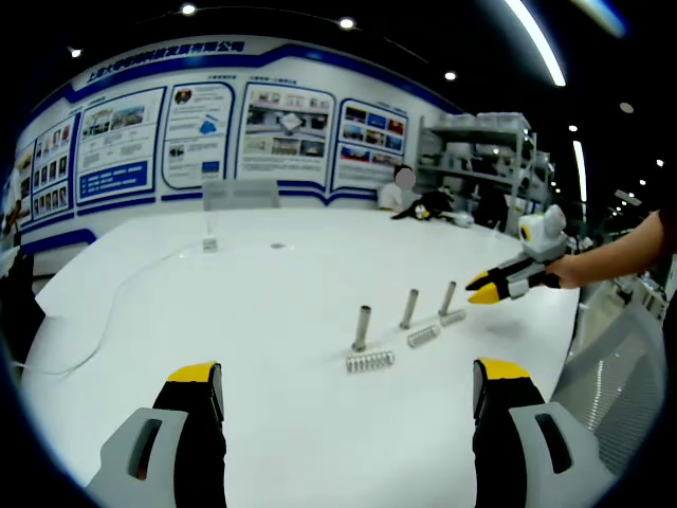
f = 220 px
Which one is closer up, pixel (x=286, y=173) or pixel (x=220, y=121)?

Going with pixel (x=220, y=121).

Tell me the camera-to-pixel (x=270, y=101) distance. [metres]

It's roughly 1.69 m from the lens.

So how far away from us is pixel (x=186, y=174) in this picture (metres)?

Approximately 1.61 m.

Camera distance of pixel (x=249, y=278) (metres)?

Depth: 0.38 m.

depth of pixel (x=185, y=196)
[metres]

Roughly 1.68 m.

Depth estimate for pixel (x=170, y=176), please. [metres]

Estimated at 1.53 m.

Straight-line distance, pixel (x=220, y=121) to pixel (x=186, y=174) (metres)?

approx 0.59 m

